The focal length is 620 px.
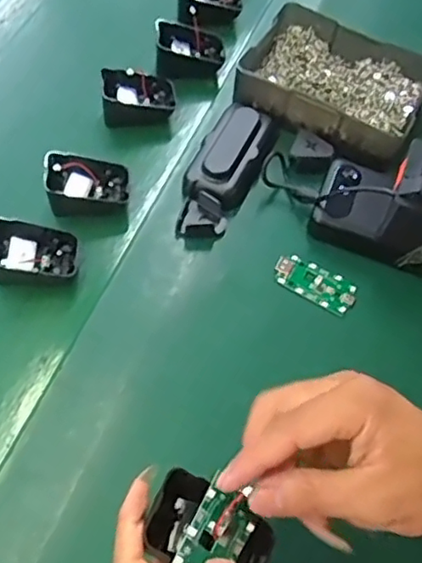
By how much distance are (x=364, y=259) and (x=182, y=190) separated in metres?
0.163

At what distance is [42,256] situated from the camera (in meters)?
0.477

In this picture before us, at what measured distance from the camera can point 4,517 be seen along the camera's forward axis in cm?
37.3

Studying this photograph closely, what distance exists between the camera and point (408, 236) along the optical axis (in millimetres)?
474

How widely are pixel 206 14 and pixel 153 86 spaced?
0.370 feet

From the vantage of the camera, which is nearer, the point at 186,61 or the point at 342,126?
the point at 342,126

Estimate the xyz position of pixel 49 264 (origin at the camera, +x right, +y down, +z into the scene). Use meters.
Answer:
(-0.126, -0.014, 0.476)

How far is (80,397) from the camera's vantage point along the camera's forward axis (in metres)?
0.422

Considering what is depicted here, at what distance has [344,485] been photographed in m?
0.296

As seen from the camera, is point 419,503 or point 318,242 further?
point 318,242

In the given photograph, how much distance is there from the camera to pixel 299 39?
609mm

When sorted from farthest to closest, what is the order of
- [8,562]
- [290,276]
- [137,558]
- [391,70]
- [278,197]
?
[391,70] > [278,197] > [290,276] > [8,562] > [137,558]

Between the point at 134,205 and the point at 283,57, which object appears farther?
the point at 283,57

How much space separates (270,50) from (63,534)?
18.31 inches

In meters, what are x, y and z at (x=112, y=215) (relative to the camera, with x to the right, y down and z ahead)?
(-0.085, -0.057, 0.529)

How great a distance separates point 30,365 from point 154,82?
0.295 meters

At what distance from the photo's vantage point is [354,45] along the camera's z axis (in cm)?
59.9

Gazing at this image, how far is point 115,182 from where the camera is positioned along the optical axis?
52.2 cm

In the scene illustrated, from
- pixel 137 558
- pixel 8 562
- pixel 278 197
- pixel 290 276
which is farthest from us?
pixel 278 197

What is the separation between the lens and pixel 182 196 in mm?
521

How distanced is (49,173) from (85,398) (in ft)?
0.587

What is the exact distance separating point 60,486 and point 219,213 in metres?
0.246

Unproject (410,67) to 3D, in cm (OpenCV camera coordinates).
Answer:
(18.8, -20.2, 59.4)
